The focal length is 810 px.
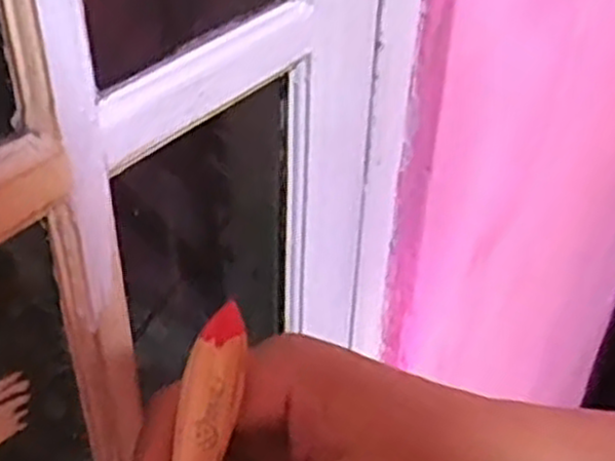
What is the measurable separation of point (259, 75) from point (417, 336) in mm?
1037

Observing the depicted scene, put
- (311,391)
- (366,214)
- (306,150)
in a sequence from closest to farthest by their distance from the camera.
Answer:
(311,391)
(306,150)
(366,214)

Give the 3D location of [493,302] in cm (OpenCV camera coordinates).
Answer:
(29.0, 11.8, 132.2)

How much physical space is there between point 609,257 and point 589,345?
0.170m

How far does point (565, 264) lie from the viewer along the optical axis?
4.281 feet

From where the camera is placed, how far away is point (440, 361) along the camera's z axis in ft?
4.468

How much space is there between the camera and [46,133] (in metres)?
0.268

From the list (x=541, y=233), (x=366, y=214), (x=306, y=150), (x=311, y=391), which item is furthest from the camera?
(x=541, y=233)

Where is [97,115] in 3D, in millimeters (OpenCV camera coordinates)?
(-74, -40, 282)

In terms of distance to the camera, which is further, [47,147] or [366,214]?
[366,214]

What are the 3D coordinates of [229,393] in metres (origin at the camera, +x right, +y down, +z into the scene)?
(-0.024, 0.050, 0.242)

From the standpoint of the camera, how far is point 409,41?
18.26 inches

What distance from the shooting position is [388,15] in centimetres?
43.5

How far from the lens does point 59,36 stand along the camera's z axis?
0.846 ft

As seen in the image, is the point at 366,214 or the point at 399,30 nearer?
the point at 399,30

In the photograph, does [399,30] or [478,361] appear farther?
[478,361]

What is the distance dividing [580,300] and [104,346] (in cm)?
114.4

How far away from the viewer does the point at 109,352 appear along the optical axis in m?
0.328

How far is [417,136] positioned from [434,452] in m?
0.283

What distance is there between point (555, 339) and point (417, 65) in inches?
39.35

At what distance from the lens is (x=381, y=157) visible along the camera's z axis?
485mm

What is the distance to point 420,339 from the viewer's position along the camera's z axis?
135.4cm

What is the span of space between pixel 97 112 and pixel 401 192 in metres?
0.274
